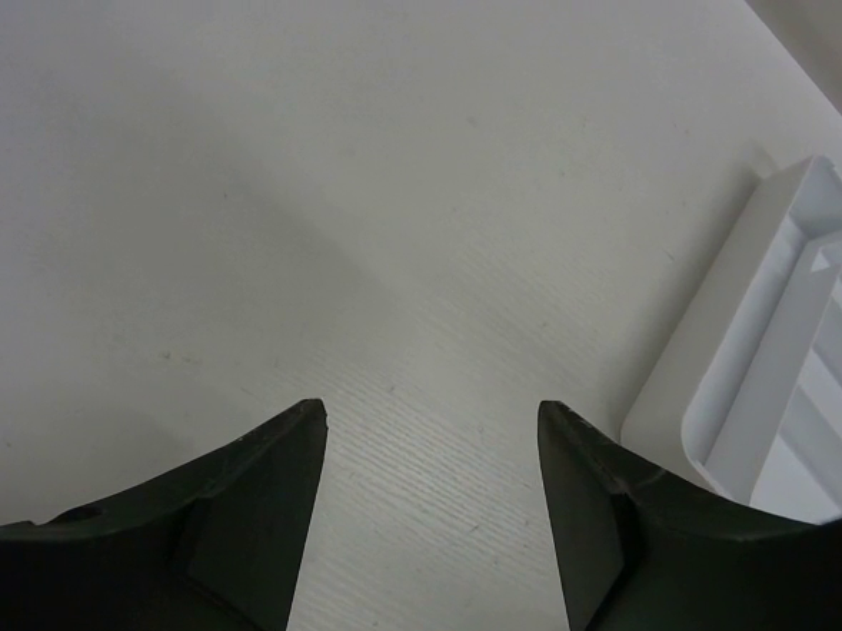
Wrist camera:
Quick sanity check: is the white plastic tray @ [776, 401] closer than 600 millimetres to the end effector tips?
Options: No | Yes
Yes

